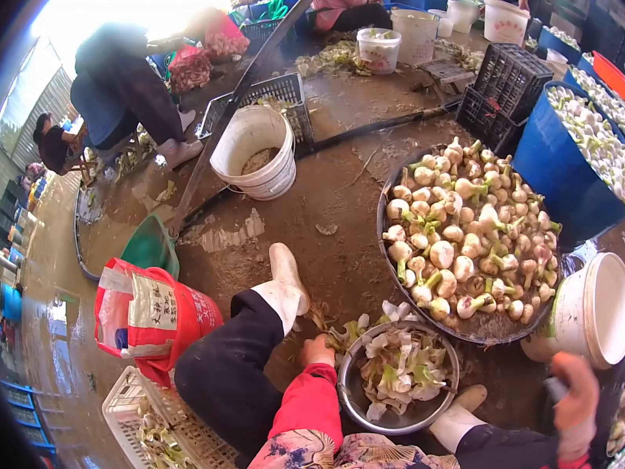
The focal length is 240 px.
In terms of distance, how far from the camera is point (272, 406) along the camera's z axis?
1.199ft

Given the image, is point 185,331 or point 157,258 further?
point 157,258

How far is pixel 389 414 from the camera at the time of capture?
545mm

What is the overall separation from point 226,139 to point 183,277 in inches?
21.68

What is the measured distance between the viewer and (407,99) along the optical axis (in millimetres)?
1076

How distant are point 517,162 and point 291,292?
1.011 m

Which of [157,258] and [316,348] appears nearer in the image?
[316,348]

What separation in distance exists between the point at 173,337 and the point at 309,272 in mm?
458

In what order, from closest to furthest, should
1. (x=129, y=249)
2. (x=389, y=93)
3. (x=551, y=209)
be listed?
(x=551, y=209) < (x=129, y=249) < (x=389, y=93)

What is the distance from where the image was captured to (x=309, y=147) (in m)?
0.964

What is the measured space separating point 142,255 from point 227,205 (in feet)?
1.471

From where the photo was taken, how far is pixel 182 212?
2.521 feet

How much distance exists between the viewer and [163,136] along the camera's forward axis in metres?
0.971

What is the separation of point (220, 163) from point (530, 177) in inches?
45.01

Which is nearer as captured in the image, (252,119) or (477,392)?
(477,392)

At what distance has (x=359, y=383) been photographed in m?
0.586

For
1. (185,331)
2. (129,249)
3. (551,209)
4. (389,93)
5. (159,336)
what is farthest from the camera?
(389,93)

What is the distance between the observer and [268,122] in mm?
780

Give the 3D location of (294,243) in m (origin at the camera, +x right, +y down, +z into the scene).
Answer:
(-0.061, 0.029, 0.820)

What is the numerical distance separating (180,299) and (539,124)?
4.057ft

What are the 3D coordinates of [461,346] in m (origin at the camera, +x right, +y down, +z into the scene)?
(0.464, 0.358, 0.603)

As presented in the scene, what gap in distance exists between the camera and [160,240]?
851mm

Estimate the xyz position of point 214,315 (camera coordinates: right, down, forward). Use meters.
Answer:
(-0.320, 0.253, 0.698)
